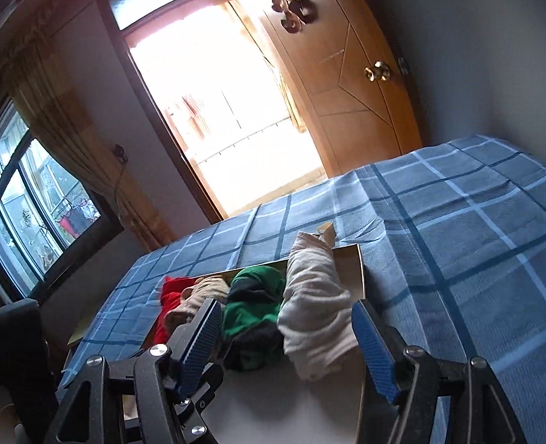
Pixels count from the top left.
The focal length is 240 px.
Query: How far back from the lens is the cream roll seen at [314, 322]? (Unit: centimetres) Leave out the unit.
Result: 17.5
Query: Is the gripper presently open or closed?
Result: The gripper is open.
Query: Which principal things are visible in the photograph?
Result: Rolled fabric items, a box, a checked cloth, a door, a curtain and a window
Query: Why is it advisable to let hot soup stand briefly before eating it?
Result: Allowing it to cool reduces the risk of burning one's mouth.
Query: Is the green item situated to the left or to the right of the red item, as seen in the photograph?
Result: Right
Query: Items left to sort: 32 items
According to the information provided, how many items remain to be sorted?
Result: 32 items
